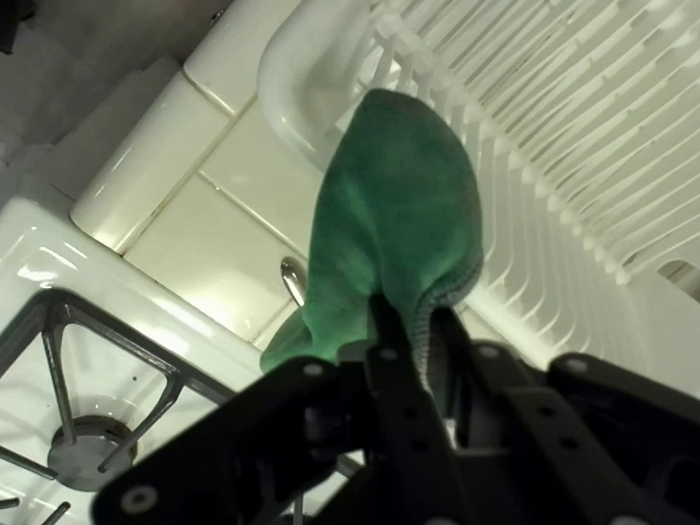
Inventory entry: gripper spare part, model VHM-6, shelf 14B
Q: How far apart, point to point, are the towel at (x=396, y=197) and the point at (x=508, y=423) in centimetres? Roughly is fine. Reply in plain English.
A: Roughly 7 cm in a straight line.
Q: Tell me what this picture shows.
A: A black robotic gripper holds a green cloth above a white tiled counter, between a gas stove and a white dish rack.
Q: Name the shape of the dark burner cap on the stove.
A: round
Q: Is the towel at (x=396, y=197) or is the point at (x=579, y=395) the farther one from the camera? Reply in plain English.
A: That's the towel at (x=396, y=197).
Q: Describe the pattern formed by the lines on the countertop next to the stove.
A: a grid of tile joints
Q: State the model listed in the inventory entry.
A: VHM-6
Q: Using depth, how far is the point at (x=4, y=39) from the point at (x=292, y=494) in centimetres? Roughly is fine. Reply in plain English.
A: My estimate is 116 cm.
Q: Camera-to-point at (x=508, y=423) range in centimetres? Roughly is fine. Reply in plain English.
A: Looks like 10 cm.
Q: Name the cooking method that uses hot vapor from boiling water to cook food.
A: steaming
